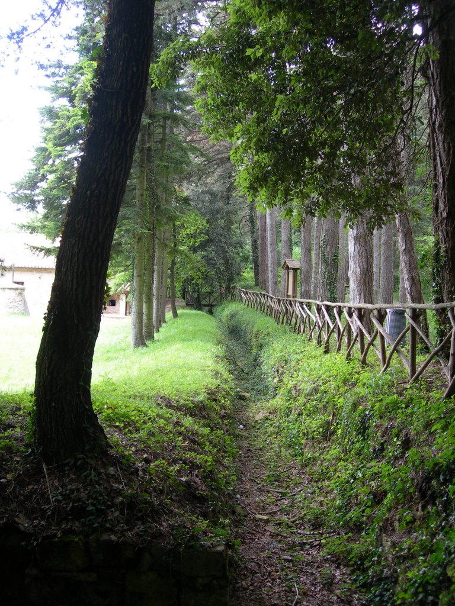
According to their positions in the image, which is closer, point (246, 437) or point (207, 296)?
point (246, 437)

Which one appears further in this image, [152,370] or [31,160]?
[31,160]

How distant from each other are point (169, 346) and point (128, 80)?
9.88m

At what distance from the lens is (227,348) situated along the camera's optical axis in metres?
16.1

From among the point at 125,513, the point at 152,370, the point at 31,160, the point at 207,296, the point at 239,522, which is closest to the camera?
the point at 125,513

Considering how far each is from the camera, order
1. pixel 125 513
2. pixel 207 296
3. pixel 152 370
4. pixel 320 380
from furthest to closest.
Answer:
pixel 207 296 > pixel 152 370 > pixel 320 380 > pixel 125 513

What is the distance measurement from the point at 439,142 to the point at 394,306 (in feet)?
7.48

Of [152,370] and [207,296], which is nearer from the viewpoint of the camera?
[152,370]

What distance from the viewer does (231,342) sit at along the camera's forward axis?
19312mm

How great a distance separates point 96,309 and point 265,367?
8303mm

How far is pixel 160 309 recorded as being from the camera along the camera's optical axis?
20625 mm

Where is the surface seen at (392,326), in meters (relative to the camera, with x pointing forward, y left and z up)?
(7.55, -2.83, -0.41)

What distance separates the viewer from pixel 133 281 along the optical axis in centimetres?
1358

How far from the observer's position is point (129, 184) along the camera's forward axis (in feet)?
49.3

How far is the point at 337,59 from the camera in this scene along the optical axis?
222 inches

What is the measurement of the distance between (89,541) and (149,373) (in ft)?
17.9

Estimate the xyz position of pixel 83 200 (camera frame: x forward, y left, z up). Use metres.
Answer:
(4.14, 1.36, 0.96)

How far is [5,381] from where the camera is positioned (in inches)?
384

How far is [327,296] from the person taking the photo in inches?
570

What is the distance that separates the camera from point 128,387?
7379mm

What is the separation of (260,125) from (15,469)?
555cm

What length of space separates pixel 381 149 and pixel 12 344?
13.9 m

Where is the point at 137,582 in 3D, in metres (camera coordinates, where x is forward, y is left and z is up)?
(3.65, 0.75, -2.32)
